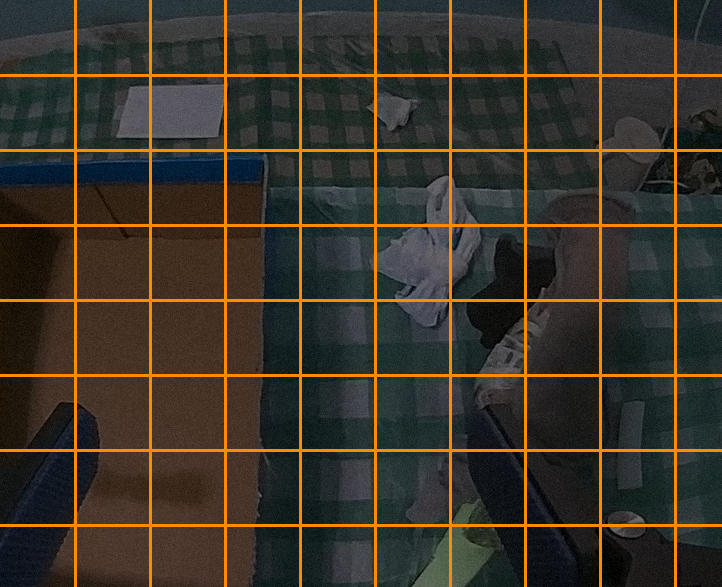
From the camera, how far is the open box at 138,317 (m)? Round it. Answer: 0.41
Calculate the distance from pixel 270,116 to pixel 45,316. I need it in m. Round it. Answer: 0.58
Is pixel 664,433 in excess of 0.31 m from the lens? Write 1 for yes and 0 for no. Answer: 1
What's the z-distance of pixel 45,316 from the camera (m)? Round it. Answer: 0.40
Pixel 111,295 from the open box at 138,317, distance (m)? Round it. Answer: 0.03
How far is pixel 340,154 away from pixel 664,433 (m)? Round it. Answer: 0.65
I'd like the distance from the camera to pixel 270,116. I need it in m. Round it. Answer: 0.88
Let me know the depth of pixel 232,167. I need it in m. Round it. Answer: 0.35
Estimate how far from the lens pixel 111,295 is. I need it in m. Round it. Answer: 0.41
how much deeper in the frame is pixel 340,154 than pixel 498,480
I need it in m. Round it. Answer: 0.77
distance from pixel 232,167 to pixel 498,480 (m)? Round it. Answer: 0.29
